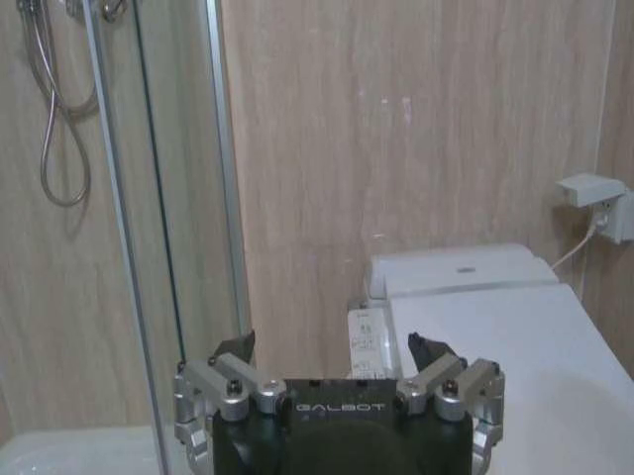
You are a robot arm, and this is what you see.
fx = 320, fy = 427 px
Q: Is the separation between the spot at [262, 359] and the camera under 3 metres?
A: yes
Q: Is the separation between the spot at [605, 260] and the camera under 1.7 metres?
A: yes
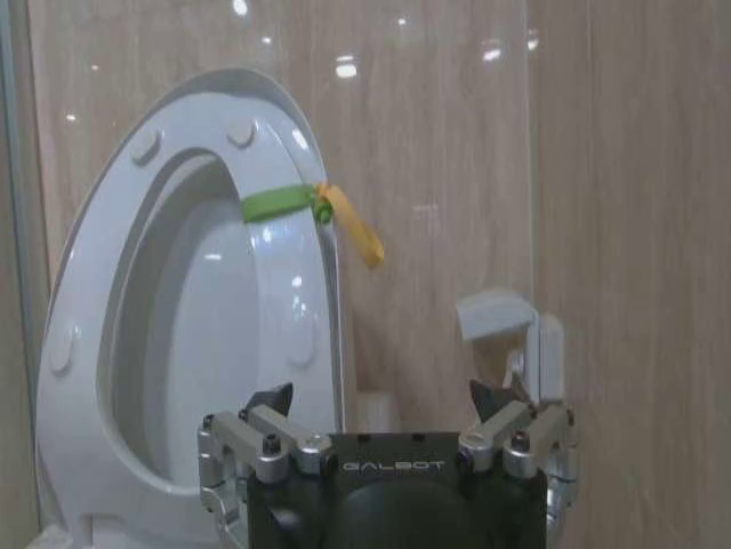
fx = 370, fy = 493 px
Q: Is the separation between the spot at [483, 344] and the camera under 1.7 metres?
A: yes
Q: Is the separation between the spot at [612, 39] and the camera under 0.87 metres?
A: yes
